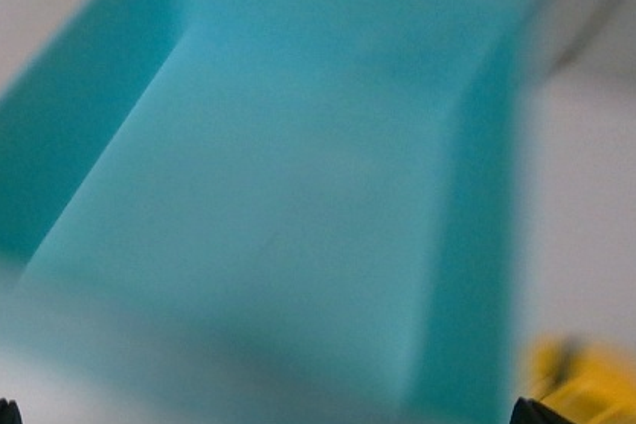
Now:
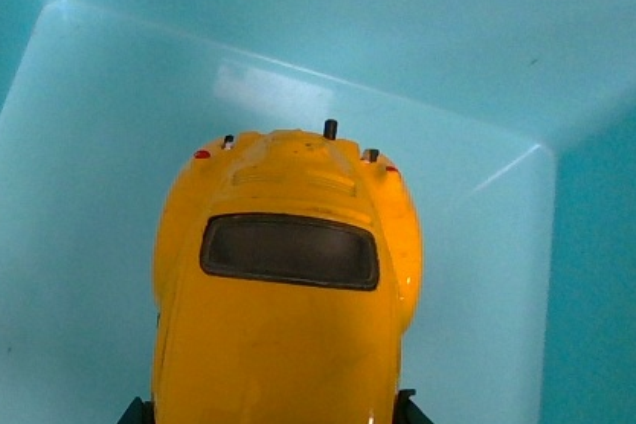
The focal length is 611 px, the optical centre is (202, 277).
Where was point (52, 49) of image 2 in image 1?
[188, 45]
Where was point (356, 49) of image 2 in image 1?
[336, 47]
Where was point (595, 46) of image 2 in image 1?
[448, 35]
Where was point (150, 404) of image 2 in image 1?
on the gripper
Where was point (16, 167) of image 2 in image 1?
[162, 83]
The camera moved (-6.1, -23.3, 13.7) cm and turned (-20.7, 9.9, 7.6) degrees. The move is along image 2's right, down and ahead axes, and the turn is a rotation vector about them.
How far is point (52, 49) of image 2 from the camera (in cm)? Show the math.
In image 1: (188, 45)
Lens distortion: small
Without the rotation = (188, 45) rotated by (20.7, -9.9, -7.6) degrees = (6, -262)
Shift in y = -262 - 49 = -311 px
Pixels from centre = -262 - 277 = -539 px
Depth = (focal length · move down - pixels from centre · move ahead) / shift = (611 · (-23.3) - (-539) · 13.7) / (-311) = (-14236.3 - (-7384.3)) / (-311) = -6852 / (-311) = 22.0 cm
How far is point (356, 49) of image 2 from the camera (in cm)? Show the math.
In image 1: (336, 47)
Lens distortion: small
Without the rotation = (336, 47) rotated by (20.7, -9.9, -7.6) degrees = (192, -264)
Shift in y = -264 - 49 = -313 px
Pixels from centre = -264 - 277 = -541 px
Depth = (focal length · move down - pixels from centre · move ahead) / shift = (611 · (-23.3) - (-541) · 13.7) / (-313) = (-14236.3 - (-7411.7)) / (-313) = -6824.6 / (-313) = 21.8 cm
